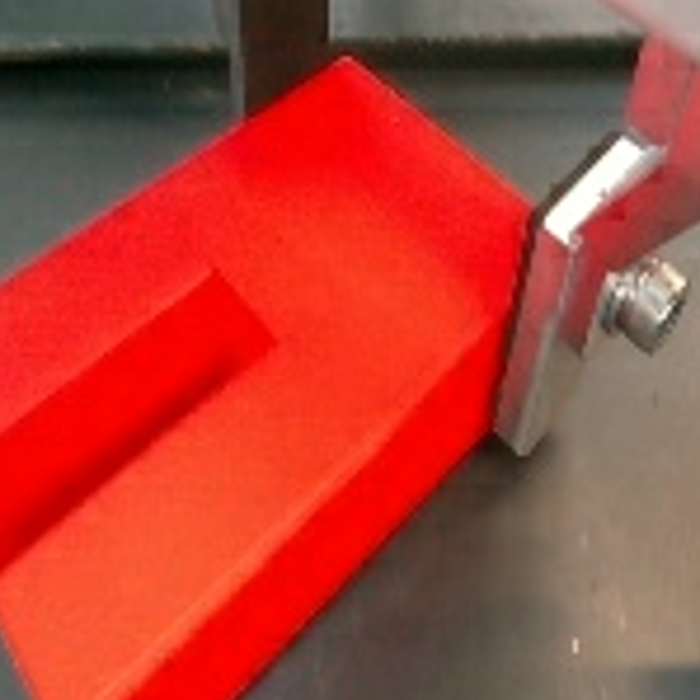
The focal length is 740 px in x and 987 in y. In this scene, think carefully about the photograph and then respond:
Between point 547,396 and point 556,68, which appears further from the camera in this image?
point 556,68

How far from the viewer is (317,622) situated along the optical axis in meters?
0.12

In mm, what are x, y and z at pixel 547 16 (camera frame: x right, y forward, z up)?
(54, 206, 68)

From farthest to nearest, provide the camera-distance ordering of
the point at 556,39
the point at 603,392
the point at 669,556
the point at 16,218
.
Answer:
the point at 556,39
the point at 16,218
the point at 603,392
the point at 669,556

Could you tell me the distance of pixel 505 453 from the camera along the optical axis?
0.14 meters

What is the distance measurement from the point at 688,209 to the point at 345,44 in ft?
0.39

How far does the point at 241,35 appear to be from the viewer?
15.8 cm

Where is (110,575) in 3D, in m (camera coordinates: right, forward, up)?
(-0.035, 0.106, -0.025)

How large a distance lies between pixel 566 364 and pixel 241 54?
0.08 m

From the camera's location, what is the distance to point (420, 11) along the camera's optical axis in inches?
8.15

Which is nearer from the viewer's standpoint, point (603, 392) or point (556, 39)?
point (603, 392)

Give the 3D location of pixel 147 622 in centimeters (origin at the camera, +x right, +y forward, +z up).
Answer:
(-2.9, 10.2, -2.9)

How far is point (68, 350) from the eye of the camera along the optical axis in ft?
0.41

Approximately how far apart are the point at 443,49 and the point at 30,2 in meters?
0.12

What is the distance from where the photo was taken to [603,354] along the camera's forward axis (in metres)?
0.16

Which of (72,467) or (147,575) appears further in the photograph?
(72,467)

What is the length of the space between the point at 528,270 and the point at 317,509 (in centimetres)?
4.5

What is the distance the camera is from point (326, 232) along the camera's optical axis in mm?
144

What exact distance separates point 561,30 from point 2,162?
15.3cm

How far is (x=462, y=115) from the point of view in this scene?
20.7 centimetres

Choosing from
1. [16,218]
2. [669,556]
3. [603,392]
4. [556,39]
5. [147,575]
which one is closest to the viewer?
[147,575]

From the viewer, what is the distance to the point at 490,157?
0.644ft
